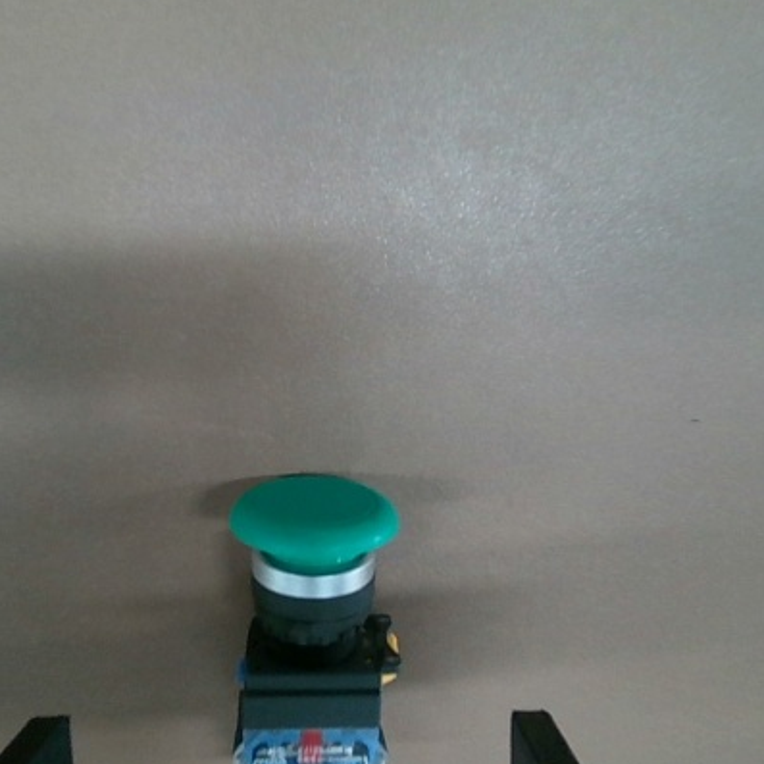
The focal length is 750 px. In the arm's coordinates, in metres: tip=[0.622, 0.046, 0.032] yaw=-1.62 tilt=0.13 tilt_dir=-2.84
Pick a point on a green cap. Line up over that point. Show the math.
Green cap: at (312, 524)
Where the gripper would land: (292, 695)
Offset right in the image ≈ 0.006 m
Offset up in the image ≈ 0.041 m
Image right, in the arm's axes = (cos(yaw), sin(yaw)) = (cos(-1.62), sin(-1.62)) = (-0.049, -0.999)
Image up, in the arm's axes = (-sin(yaw), cos(yaw)) = (0.999, -0.049)
Move = offset right × image right + offset up × image up = 0.006 × (-0.049, -0.999) + 0.041 × (0.999, -0.049) = (0.041, -0.008) m
Goal = tip + move = (0.622, 0.046) + (0.041, -0.008) = (0.663, 0.038) m
Length of the move = √(0.041² + (-0.008)²) = 0.042 m
Lined up before the move (within 0.02 m)? 0.042 ≥ 0.02, so no
